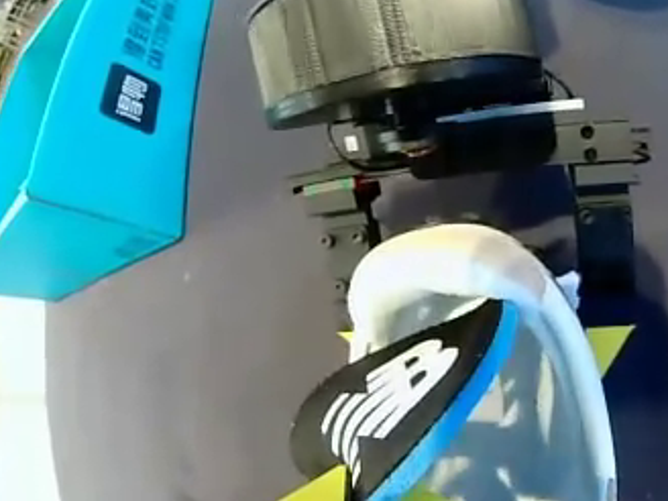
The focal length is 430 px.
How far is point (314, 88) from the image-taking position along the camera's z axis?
0.078m

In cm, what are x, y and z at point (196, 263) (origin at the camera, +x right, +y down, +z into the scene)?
(-10.7, 0.9, 32.4)

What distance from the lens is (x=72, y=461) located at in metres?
0.399

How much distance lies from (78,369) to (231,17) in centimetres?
41.1

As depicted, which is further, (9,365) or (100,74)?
(9,365)

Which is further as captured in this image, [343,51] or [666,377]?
[666,377]

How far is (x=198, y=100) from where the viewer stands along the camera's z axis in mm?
379

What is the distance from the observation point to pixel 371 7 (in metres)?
0.069

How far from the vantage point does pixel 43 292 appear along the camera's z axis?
1.407ft

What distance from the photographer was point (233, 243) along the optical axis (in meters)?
0.306

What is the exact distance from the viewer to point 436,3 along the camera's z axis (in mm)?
67

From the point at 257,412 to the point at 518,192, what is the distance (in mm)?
206

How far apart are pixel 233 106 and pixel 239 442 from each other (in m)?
0.264

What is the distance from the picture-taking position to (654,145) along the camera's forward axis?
170 millimetres

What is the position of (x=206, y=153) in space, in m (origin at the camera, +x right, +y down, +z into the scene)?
(-0.108, -0.083, 0.349)

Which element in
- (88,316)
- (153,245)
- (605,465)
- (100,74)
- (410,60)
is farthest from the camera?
(88,316)

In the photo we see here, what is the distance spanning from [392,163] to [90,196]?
0.729 ft

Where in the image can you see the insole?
(400, 398)
